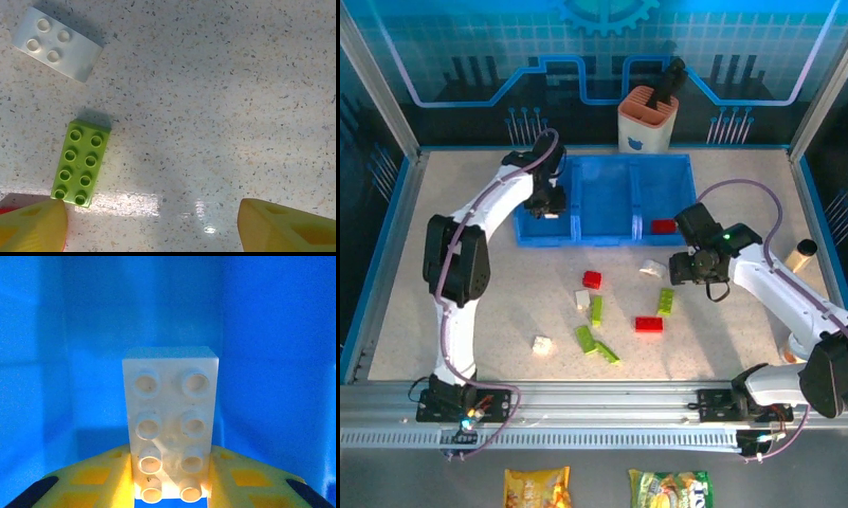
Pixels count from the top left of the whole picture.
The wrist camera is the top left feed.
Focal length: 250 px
[INFO] the green lego at <80, 162> sideways distance from gripper: Left by 5.4 centimeters
[INFO] the green lego at <80, 162> offset from fingertips along pointing direction: 9.0 centimeters
